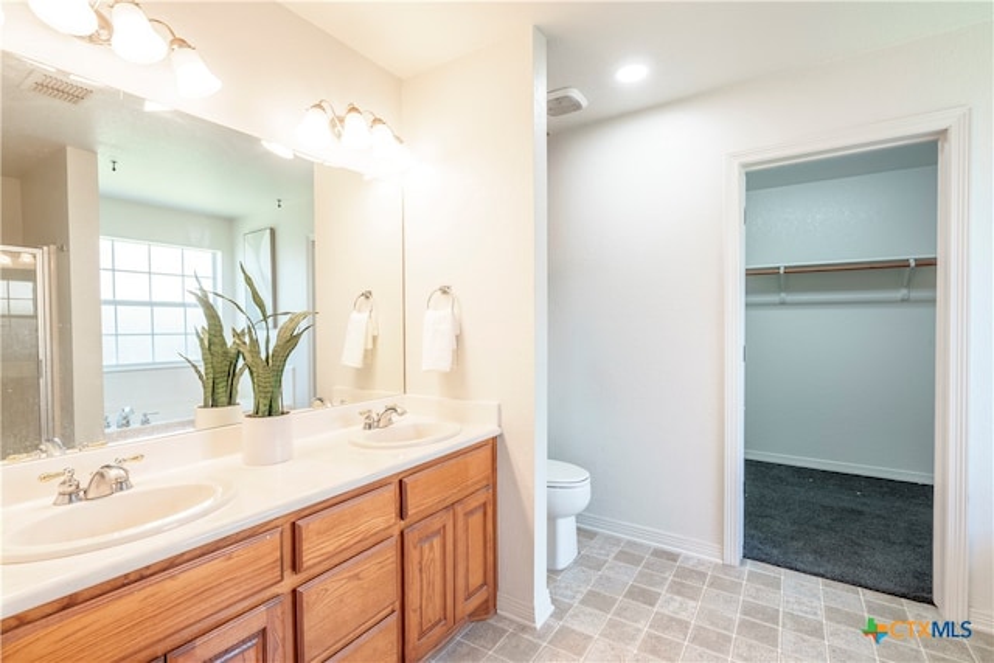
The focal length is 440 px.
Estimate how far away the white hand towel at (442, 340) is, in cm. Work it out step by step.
Endpoints: (442, 308), (437, 372)
True span ≈ 27.7 cm
Span in pixels = √((442 - 437)² + (372 - 308)²) = 64 px
Depth = focal length · true span / span in pixels = 440 · 27.7 / 64 = 190.4 cm
